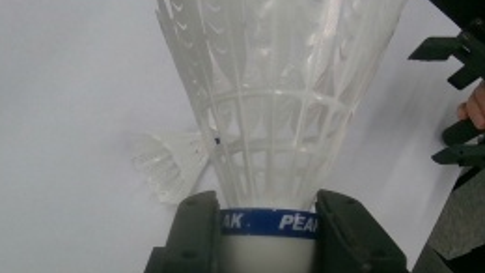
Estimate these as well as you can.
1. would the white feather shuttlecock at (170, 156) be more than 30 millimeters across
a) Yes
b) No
a
